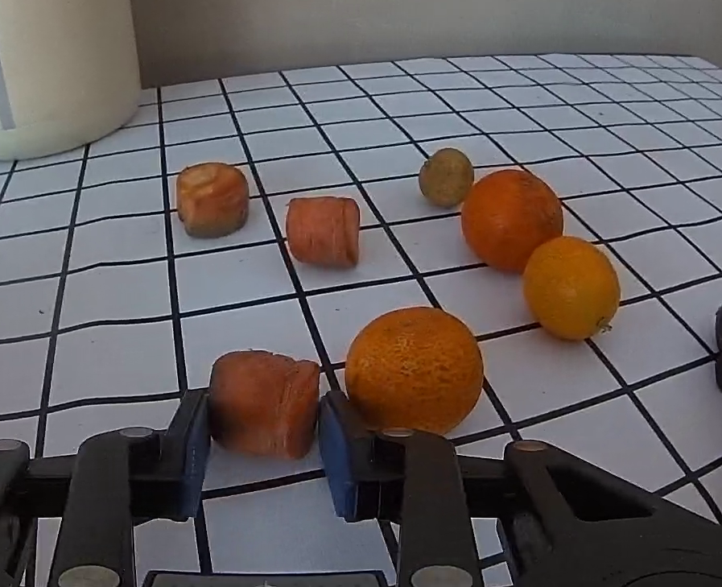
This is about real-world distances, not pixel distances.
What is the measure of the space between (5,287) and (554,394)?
22.4 centimetres

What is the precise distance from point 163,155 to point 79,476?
285mm

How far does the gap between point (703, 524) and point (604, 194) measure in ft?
0.867

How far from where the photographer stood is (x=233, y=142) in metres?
0.348

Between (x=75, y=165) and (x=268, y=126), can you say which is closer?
(x=75, y=165)

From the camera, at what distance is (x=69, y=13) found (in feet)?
0.964

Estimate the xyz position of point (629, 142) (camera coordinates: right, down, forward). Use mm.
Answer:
(183, -97, 368)

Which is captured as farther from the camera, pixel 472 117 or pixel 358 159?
pixel 472 117

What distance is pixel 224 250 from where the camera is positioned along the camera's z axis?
10.09 inches

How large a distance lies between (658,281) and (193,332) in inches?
7.80

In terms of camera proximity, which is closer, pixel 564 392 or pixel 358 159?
pixel 564 392

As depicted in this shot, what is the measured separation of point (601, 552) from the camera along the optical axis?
6.8 cm

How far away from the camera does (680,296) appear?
0.237 m

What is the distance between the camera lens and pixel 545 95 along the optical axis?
16.97 inches

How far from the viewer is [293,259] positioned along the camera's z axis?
25.3 centimetres

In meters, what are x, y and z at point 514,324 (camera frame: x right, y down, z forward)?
(0.058, 0.012, 0.223)

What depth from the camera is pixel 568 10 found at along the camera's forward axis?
537mm
